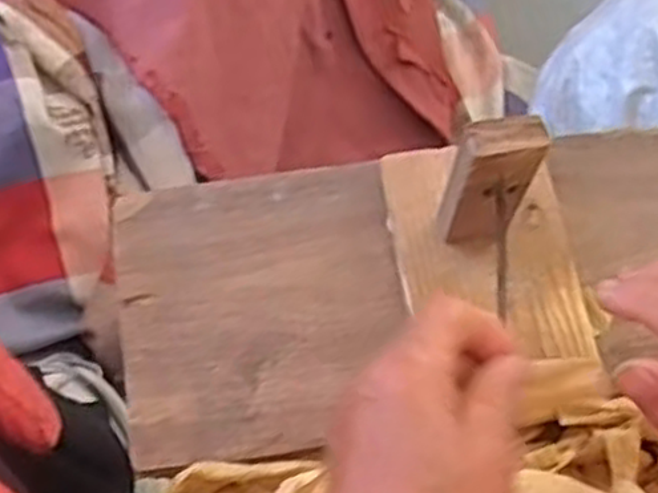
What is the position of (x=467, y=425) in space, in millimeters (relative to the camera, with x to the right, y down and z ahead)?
(48, 62, 316)

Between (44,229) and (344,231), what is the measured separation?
30.6 centimetres

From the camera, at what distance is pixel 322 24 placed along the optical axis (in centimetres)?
83.6

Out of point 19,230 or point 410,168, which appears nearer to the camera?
point 410,168

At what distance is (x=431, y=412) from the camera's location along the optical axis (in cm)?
30.7

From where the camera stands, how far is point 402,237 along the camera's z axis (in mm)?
484

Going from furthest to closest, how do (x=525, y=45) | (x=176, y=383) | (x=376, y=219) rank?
(x=525, y=45), (x=376, y=219), (x=176, y=383)

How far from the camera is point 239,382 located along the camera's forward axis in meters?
0.465

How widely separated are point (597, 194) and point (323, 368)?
0.602 feet

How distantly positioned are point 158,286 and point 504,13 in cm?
70.3

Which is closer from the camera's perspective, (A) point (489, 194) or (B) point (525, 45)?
(A) point (489, 194)

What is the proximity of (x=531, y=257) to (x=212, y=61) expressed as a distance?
375mm

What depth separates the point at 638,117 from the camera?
0.739 meters

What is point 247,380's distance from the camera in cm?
46.5

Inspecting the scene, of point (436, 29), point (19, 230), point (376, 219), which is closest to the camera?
point (376, 219)

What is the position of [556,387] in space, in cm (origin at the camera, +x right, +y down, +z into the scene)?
(9.1, 5.6, 36.3)

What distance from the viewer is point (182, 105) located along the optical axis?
728mm

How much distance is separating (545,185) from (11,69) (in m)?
0.417

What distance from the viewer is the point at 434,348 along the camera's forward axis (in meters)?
0.326

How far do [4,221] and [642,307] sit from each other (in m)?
0.517

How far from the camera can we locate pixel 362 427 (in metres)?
0.315

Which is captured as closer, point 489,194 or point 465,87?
point 489,194

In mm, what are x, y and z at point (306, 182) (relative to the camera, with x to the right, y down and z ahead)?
(-12, -35, 519)
